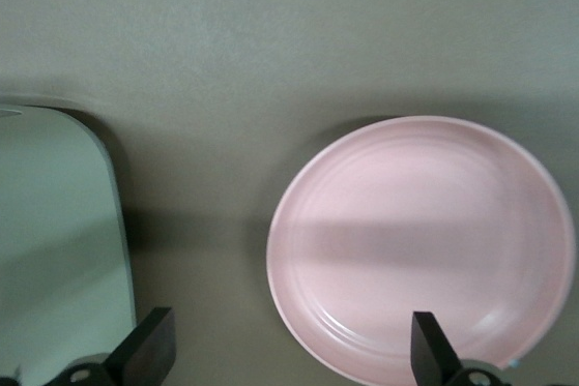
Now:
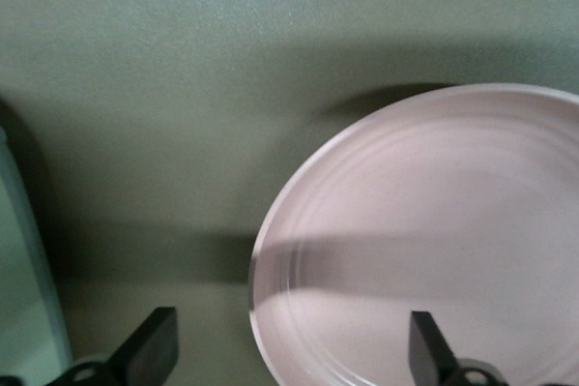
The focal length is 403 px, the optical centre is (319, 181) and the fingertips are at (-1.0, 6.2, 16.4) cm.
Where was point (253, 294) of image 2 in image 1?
[270, 262]
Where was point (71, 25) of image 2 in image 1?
[156, 76]
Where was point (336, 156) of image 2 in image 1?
[326, 163]
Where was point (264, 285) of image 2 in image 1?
[277, 255]
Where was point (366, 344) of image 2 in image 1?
[347, 300]
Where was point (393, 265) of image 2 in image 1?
[367, 241]
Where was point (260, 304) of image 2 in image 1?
[274, 269]
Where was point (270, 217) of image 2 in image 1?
[281, 206]
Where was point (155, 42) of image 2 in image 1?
[210, 88]
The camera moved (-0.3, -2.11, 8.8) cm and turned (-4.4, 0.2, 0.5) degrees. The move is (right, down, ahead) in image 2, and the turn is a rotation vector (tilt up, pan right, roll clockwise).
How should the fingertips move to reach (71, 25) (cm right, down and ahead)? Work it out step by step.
Match in image 1: (156, 76)
Lens distortion: small
Corrected for the turn = (156, 76) rotated by (4.4, -0.2, -0.5) degrees = (149, 44)
Disparity in x = 149 - 71 = 78 px
Pixels from centre = 149 - 319 = -170 px
Depth = (focal length * move right - pixels from centre * move ahead) / disparity = (403 * (-0.3) - (-170) * 8.8) / 78 = (-120.9 - (-1496)) / 78 = 1375.1 / 78 = 17.6 cm
Right of the camera ~ -10.9 cm
Down from the camera ~ -7.0 cm
From the fingertips = (right, down, depth) - fingertips = (-10.9, -7.0, 17.6) - (-1.0, 6.2, 16.4) = (-9.9, -13.2, 1.2) cm
Between the fingers? no
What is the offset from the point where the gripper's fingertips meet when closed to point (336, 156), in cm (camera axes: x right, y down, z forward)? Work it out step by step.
Match in image 1: (326, 163)
Lens distortion: small
Corrected for the turn = (326, 163) rotated by (4.4, -0.2, -0.5) degrees = (324, 132)
Disparity in y = 132 - 156 = -24 px
Pixels from centre = 132 - 181 = -49 px
Depth = (focal length * move down - pixels from centre * move ahead) / disparity = (403 * (-2.11) - (-49) * 8.8) / (-24) = (-850.33 - (-431.2)) / (-24) = -419.13 / (-24) = 17.5 cm
Right of the camera = (x - centre x) * depth / focal length = (336 - 319) * 17.5 / 403 = 0.7 cm
Down from the camera = (y - centre y) * depth / focal length = (156 - 181) * 17.5 / 403 = -1.1 cm
From the fingertips = (right, down, depth) - fingertips = (0.7, -1.1, 17.5) - (-1.0, 6.2, 16.4) = (1.7, -7.3, 1.1) cm
Between the fingers? no
